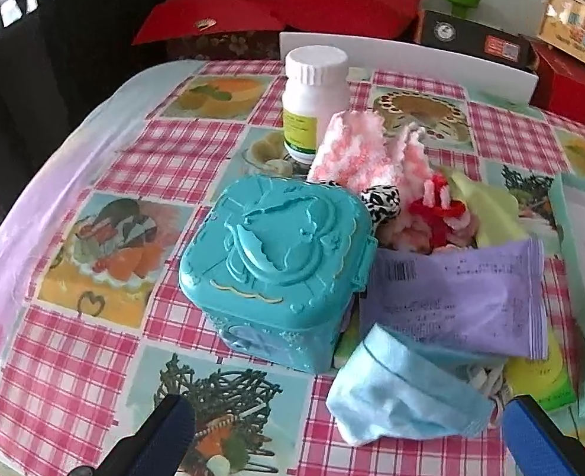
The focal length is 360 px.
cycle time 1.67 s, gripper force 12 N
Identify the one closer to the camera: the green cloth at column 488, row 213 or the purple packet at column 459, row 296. purple packet
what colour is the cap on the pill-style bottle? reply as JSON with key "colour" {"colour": "white"}
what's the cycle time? The cycle time is 1.67 s.
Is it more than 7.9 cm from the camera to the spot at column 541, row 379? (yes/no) yes
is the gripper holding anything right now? No, the gripper isn't holding anything.
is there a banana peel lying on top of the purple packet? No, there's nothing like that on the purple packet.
